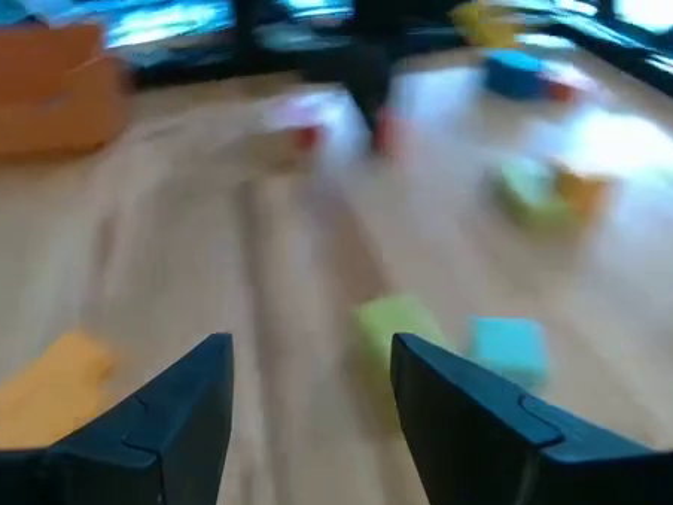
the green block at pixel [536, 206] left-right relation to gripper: right
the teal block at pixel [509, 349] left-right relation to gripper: right
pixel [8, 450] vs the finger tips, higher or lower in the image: lower
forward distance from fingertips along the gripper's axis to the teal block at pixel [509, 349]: 9cm
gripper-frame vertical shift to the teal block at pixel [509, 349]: down 5cm
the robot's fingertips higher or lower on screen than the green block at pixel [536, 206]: lower
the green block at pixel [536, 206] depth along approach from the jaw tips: 21cm
